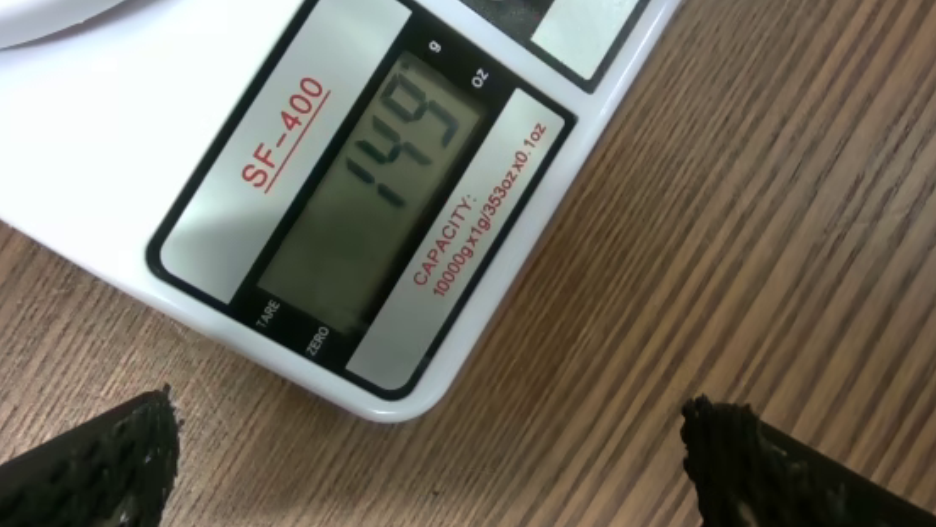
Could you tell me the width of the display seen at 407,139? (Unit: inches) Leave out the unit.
0.8
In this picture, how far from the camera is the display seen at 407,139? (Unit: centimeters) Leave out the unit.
10.4
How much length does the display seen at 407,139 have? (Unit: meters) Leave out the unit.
0.051
